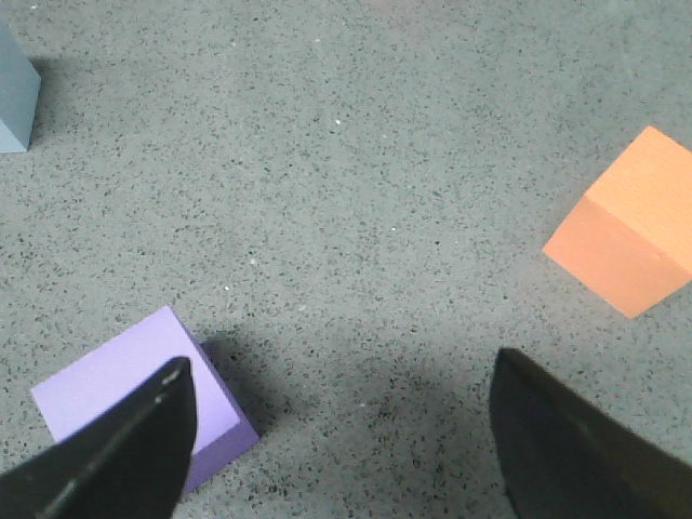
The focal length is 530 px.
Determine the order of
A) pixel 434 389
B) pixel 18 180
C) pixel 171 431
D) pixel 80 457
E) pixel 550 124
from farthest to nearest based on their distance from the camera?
pixel 550 124, pixel 18 180, pixel 434 389, pixel 171 431, pixel 80 457

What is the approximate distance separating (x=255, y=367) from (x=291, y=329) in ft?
0.09

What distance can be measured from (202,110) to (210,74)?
0.03m

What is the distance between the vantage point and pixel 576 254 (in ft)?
0.95

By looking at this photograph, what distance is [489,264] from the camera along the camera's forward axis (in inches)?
12.08

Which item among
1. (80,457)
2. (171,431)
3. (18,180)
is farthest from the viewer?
(18,180)

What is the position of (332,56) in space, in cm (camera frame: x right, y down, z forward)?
(-0.7, -13.3, 37.4)

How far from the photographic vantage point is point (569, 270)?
0.30 metres

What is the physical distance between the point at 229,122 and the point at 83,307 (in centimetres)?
14.3

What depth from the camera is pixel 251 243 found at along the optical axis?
12.16 inches

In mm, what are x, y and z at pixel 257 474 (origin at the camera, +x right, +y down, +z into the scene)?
(-40, 109, 256)

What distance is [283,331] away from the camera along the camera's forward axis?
287mm

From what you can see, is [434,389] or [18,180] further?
[18,180]

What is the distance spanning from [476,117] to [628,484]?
1.027 ft

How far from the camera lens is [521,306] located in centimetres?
29.6

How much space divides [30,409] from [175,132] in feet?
0.58

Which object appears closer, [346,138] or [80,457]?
[80,457]

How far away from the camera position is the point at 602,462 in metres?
0.07

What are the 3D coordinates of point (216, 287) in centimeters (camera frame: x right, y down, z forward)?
(-7.0, 2.2, 29.7)

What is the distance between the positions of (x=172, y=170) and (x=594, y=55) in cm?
30.1

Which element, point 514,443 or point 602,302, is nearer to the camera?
point 514,443

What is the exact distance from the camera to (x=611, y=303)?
296 millimetres

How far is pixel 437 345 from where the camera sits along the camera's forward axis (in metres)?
0.28
